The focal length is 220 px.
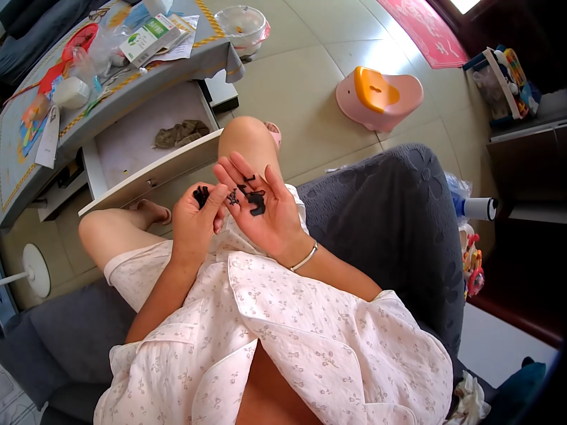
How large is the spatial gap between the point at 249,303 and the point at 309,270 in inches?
5.19

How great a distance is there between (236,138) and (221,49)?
29.1 cm

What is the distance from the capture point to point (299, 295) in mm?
242

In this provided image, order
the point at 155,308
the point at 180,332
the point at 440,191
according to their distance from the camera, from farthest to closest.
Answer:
the point at 440,191 > the point at 155,308 > the point at 180,332

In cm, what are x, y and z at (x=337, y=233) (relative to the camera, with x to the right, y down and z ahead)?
(13.3, 5.2, 52.6)

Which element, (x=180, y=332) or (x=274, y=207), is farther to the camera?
(x=274, y=207)

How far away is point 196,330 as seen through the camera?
0.643ft

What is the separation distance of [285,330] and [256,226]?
0.18m

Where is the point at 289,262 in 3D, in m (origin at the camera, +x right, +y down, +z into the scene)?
(0.010, 0.074, 0.323)

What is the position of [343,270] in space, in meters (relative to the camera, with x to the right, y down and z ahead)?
(0.099, 0.093, 0.337)

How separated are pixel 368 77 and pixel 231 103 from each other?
61.8cm

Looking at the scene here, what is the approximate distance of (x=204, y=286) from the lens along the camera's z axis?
0.925 feet

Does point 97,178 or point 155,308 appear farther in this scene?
point 97,178

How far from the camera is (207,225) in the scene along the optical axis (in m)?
0.27

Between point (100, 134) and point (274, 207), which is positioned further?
point (100, 134)

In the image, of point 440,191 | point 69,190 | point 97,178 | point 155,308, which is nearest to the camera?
point 155,308

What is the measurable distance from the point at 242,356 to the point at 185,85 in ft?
2.53

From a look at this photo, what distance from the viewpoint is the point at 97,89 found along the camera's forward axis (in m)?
0.37

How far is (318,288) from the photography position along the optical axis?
258 mm

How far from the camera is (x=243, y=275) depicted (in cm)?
27.0

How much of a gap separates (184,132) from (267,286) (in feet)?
1.97

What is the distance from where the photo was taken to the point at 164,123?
0.67 m

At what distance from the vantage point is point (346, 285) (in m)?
0.33
